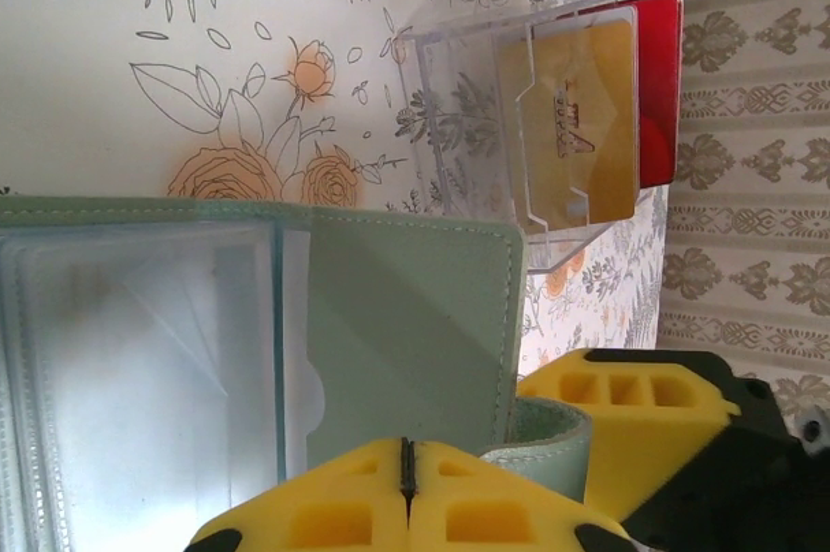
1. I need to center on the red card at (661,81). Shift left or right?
right
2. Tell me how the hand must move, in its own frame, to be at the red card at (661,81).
right: 11.5 cm, up: 4.6 cm, forward: 17.9 cm
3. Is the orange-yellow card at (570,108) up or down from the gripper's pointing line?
up
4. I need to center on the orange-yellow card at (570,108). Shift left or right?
right
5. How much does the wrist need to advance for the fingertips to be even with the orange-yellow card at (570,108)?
16.3 cm
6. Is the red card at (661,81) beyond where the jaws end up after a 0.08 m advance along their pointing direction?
yes
